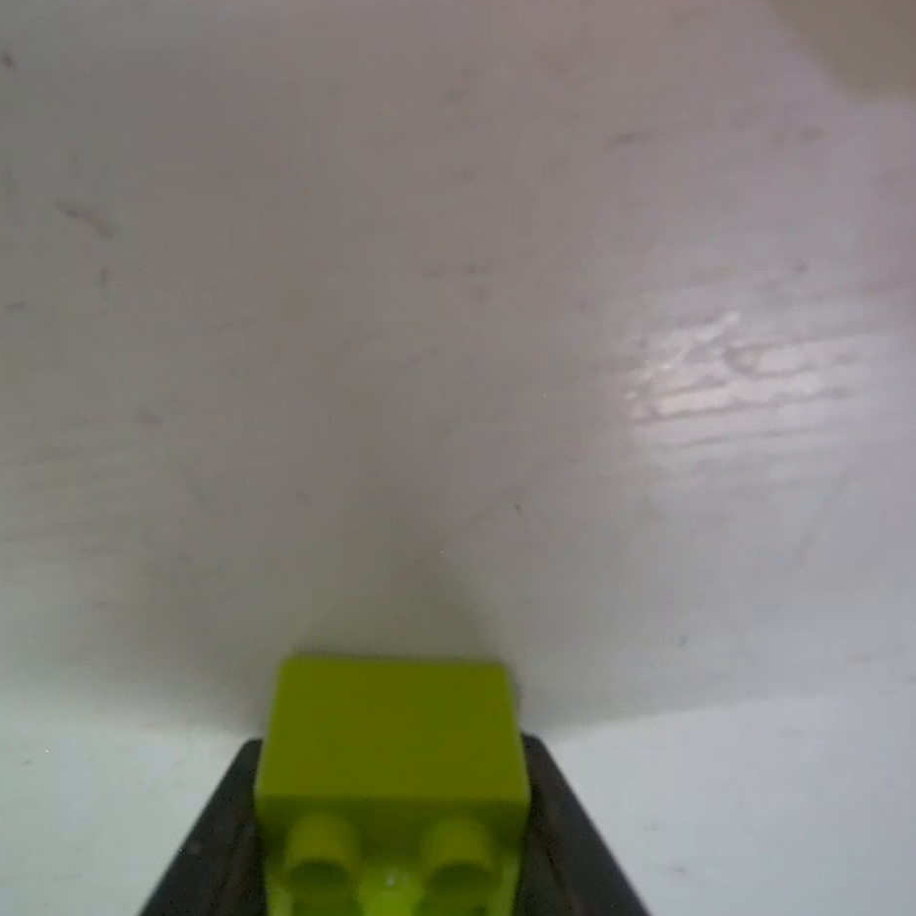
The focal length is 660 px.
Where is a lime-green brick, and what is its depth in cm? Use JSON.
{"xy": [390, 778], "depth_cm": 8.0}
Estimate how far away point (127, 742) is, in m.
0.107
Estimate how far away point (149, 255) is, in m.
0.071
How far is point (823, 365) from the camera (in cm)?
7.1
